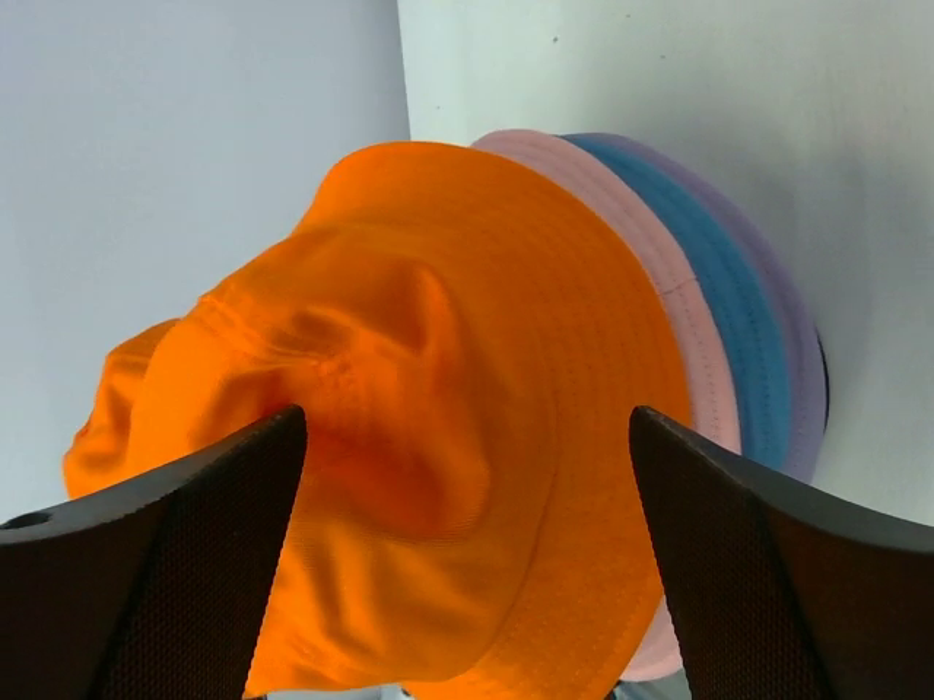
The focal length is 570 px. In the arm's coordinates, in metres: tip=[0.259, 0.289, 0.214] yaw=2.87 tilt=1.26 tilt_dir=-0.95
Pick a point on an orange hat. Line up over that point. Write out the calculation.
Orange hat: pixel (440, 439)
Where the gripper would land: (677, 386)
Gap right in the image ≈ -0.010 m
Gap up in the image ≈ -0.008 m
Image right, in the arm's axes = (cos(yaw), sin(yaw)) = (cos(2.87), sin(2.87)) = (-0.963, 0.268)
Image up, in the arm's axes = (-sin(yaw), cos(yaw)) = (-0.268, -0.963)
Move = gap right × image right + gap up × image up = -0.010 × (-0.963, 0.268) + (-0.008) × (-0.268, -0.963) = (0.012, 0.005) m
New position = tip + move = (0.259, 0.289) + (0.012, 0.005) = (0.271, 0.294) m
Distance to move = √(0.012² + 0.005²) = 0.013 m
Lined up before moving (within 0.02 m)? 0.013 < 0.02, so yes
